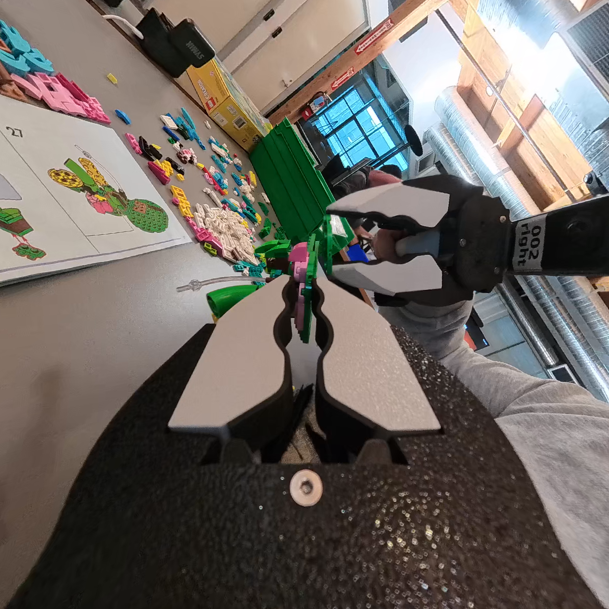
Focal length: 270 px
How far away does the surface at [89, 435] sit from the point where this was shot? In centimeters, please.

That's 13.4 cm.

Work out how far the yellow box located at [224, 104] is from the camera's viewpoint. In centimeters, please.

Looks like 54.8 cm.

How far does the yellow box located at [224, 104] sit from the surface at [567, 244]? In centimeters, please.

Best guess: 62.4 cm.

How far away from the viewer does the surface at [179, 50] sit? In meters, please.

0.429 m from the camera.

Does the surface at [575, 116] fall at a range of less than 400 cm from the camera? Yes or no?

Yes

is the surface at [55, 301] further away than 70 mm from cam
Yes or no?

Yes

